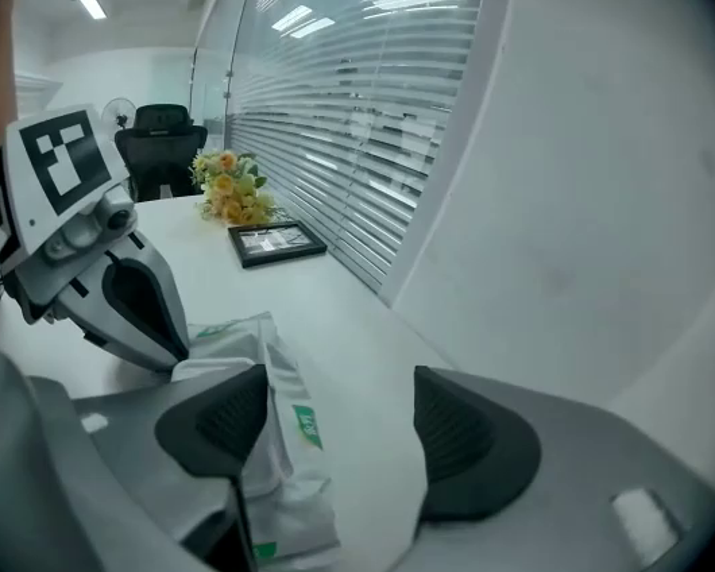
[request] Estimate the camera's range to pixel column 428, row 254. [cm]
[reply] 25.6
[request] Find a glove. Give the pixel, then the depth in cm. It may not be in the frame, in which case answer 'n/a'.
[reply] n/a
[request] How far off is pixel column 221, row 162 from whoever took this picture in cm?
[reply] 31.4
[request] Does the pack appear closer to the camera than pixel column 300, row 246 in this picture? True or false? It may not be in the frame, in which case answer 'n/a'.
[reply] true
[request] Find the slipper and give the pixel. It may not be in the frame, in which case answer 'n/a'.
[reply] n/a
